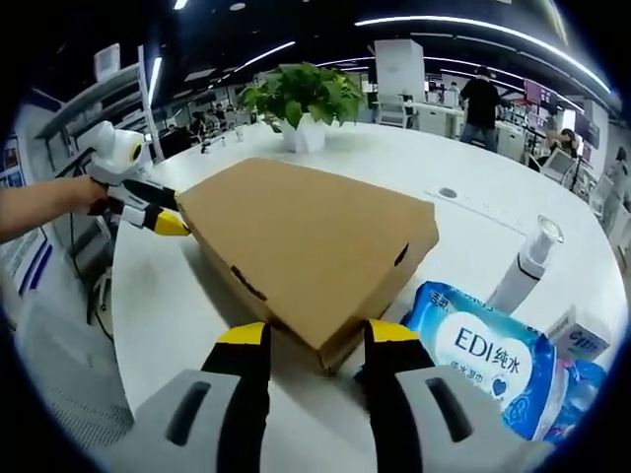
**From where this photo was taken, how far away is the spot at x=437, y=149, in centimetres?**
Roughly 58 cm.

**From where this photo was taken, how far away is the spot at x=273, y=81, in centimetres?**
Roughly 43 cm.

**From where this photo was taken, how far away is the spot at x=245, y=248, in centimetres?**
Roughly 14 cm.

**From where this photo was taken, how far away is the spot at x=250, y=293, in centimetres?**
Roughly 11 cm.

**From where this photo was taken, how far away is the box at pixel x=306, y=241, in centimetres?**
Roughly 14 cm.

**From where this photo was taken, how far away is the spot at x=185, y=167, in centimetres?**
Roughly 78 cm.

